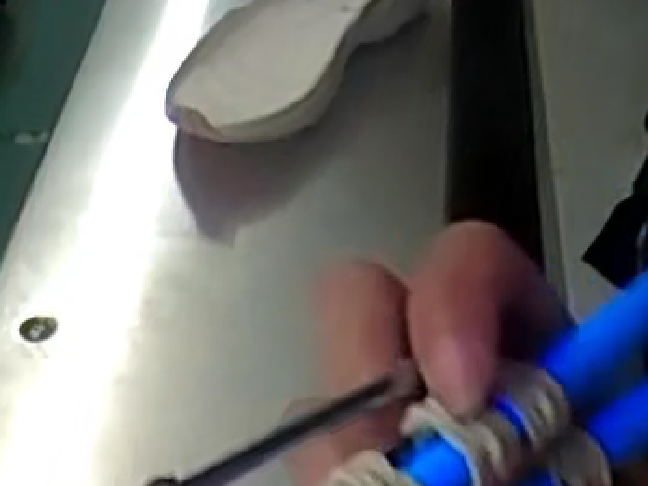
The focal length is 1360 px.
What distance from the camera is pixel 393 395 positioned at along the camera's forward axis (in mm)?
232

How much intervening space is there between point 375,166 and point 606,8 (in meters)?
0.23

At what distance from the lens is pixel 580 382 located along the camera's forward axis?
0.25 meters

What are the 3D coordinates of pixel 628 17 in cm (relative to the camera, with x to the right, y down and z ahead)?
(20.5, -15.2, 93.3)

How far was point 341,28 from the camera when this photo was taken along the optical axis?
81.3 cm

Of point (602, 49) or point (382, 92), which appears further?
point (602, 49)

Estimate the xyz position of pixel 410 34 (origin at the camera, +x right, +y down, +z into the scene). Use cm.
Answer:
(5.3, -12.9, 84.4)

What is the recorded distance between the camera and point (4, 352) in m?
0.66

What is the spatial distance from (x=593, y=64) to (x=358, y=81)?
0.19 meters

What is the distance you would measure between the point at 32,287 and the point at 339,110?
24.1 cm

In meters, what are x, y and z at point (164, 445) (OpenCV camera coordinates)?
(-0.075, 0.095, 0.636)

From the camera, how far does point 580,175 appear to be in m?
0.92

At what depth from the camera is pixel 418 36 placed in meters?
0.85

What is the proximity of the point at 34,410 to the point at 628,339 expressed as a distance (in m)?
0.43

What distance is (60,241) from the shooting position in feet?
2.32

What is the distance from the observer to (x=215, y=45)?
31.16 inches

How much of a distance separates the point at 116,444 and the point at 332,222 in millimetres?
203

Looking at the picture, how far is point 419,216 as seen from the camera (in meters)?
0.81

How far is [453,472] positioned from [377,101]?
0.61 m
